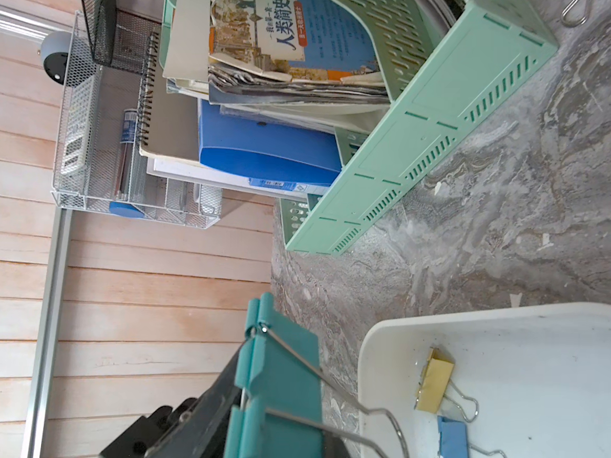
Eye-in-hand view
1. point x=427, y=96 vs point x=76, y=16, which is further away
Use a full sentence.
Between point x=427, y=96 and point x=76, y=16, the more distant from the lens is point x=76, y=16.
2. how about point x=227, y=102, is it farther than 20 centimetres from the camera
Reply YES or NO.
YES
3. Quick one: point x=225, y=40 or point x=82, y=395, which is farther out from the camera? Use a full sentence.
In terms of distance to the camera, between point x=82, y=395 and point x=225, y=40 the larger belongs to point x=82, y=395.
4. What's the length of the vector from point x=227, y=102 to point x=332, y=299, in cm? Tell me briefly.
Going straight from point x=227, y=102 to point x=332, y=299 covers 31.7 centimetres.
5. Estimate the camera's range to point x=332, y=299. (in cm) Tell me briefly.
Point x=332, y=299 lies at roughly 53.7 centimetres from the camera.
